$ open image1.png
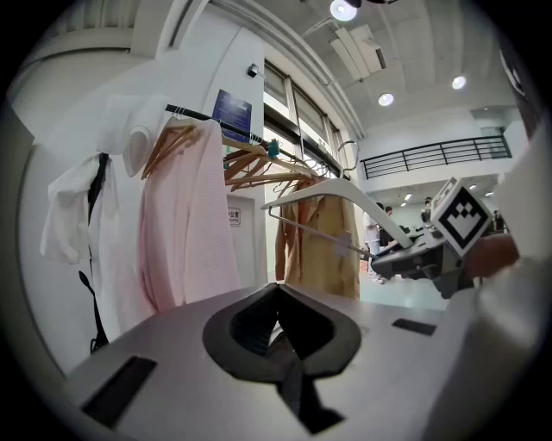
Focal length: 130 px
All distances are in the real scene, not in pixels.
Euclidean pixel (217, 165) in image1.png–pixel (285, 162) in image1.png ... 35 centimetres
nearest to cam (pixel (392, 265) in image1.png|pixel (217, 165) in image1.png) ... pixel (392, 265) in image1.png
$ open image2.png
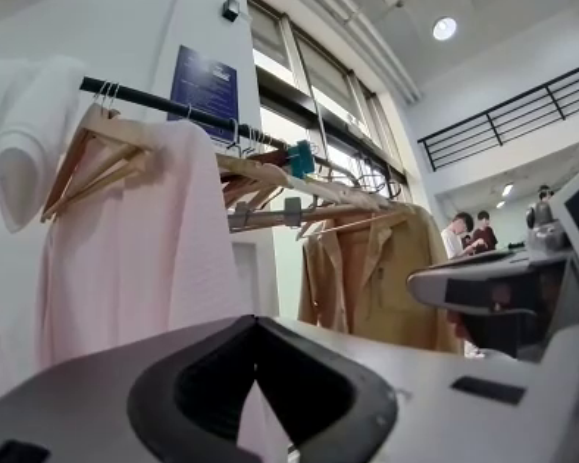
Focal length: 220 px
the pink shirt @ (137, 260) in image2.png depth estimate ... 15 centimetres
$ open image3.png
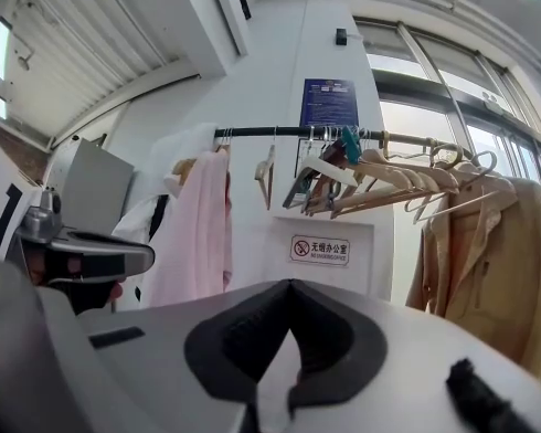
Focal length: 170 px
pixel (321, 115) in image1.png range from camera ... 290 centimetres
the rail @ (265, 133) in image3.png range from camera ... 45 centimetres
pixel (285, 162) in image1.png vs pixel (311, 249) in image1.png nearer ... pixel (285, 162) in image1.png
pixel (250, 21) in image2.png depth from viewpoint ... 117 centimetres
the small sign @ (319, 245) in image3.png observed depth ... 68 centimetres
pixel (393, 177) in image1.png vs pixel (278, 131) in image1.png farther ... pixel (393, 177) in image1.png
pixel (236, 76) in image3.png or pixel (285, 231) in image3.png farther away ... pixel (236, 76) in image3.png
